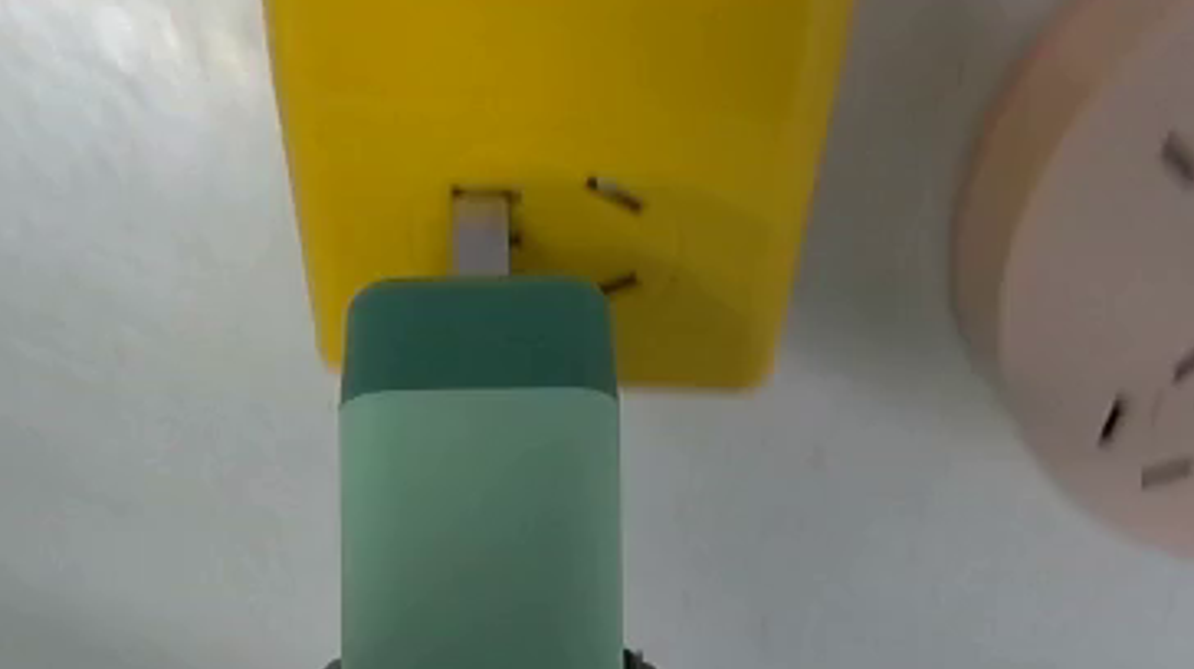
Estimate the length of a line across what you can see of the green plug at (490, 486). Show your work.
Real size ≈ 2.5 cm
Edge pixels: (343, 489), (618, 485)
Size in the image = √((618 − 343)² + (489 − 485)²) = 275 px
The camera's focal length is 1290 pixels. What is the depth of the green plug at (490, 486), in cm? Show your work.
Depth = focal length × real size ÷ size in the image = 1290 × 2.5 ÷ 275 = 11.7 cm
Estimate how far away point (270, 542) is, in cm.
24.7
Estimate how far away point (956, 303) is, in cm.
20.9
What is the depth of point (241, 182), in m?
0.21
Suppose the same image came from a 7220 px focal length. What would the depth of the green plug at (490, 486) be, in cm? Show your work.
Depth = focal length × real size ÷ size in the image = 7220 × 2.5 ÷ 275 = 65.6 cm
